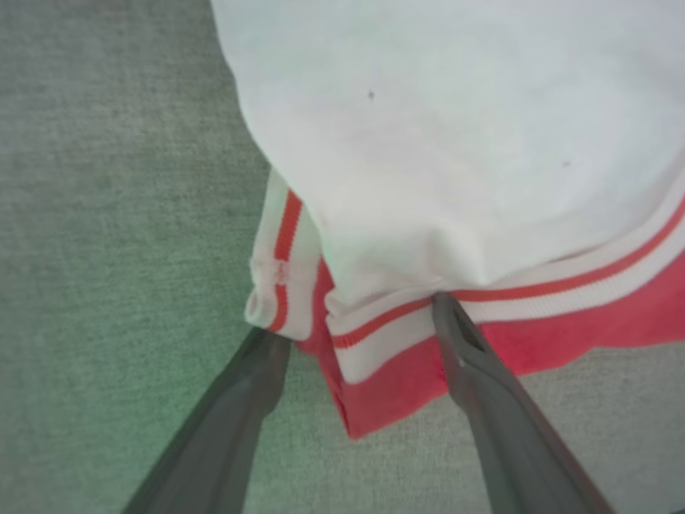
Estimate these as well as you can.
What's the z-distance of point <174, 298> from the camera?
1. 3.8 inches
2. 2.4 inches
1
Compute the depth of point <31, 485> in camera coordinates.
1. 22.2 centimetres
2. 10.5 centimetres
2
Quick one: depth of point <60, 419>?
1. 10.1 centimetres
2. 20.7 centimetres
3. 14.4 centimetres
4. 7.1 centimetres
1
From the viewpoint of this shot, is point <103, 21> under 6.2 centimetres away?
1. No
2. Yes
1
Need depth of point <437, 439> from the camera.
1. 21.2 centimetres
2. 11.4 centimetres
2
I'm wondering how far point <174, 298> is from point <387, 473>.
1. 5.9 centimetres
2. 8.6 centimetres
2
